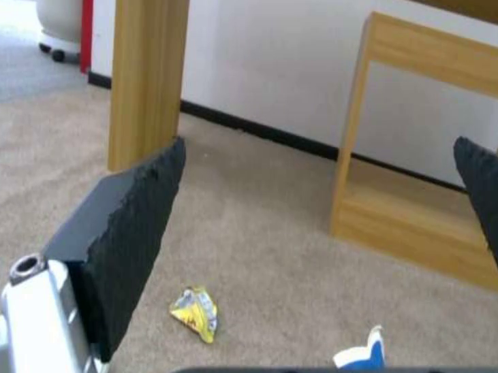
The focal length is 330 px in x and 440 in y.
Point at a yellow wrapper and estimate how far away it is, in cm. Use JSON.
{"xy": [195, 311], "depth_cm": 53.3}
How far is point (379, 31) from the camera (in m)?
0.769
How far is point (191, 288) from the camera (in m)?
0.571
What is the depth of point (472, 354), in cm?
64.8
